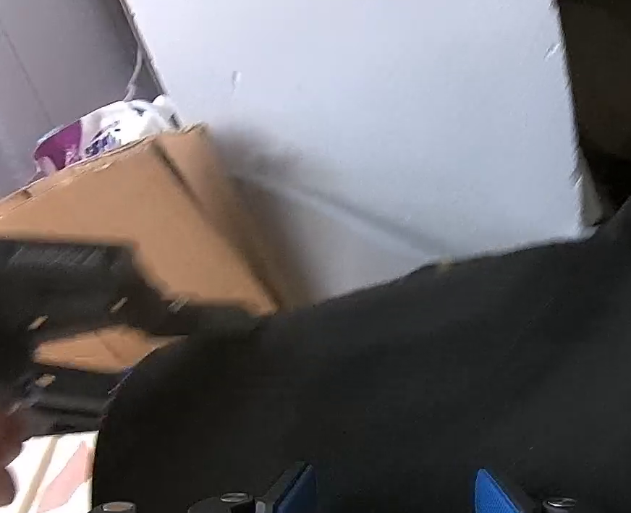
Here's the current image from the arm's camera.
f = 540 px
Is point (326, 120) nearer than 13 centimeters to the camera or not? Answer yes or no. No
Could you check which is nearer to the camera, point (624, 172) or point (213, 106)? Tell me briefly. I'd say point (213, 106).
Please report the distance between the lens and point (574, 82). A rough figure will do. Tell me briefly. Roughly 51 centimeters from the viewpoint.
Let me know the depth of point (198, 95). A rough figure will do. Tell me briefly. It's roughly 32 centimeters from the lens.
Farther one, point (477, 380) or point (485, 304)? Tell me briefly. That's point (485, 304).
